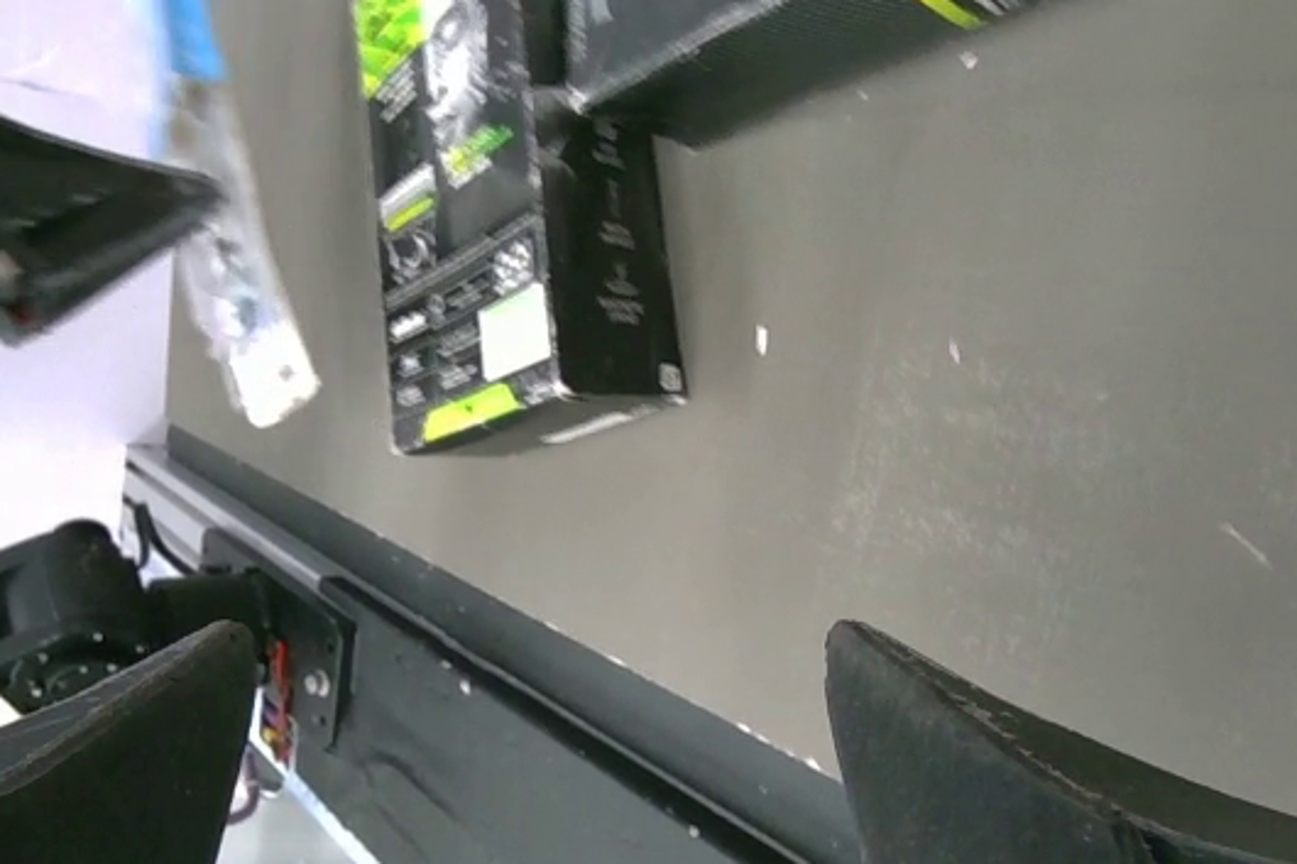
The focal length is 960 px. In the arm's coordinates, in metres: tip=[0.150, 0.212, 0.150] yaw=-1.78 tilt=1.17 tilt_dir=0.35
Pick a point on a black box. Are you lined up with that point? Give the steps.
Black box: pixel (522, 245)
Where the gripper would land, going straight down: (981, 601)
Gap right in the picture ≈ -0.115 m
Gap up in the picture ≈ 0.104 m
Picture right, in the arm's axes = (cos(yaw), sin(yaw)) = (cos(-1.78), sin(-1.78)) = (-0.208, -0.978)
Picture up, in the arm's axes = (-sin(yaw), cos(yaw)) = (0.978, -0.208)
Move = gap right × picture right + gap up × picture up = -0.115 × (-0.208, -0.978) + 0.104 × (0.978, -0.208) = (0.126, 0.091) m
Target = tip + move = (0.150, 0.212) + (0.126, 0.091) = (0.276, 0.303) m
Length of the move = √(0.126² + 0.091²) = 0.155 m
Lined up (within 0.02 m)? 0.155 ≥ 0.02, so no
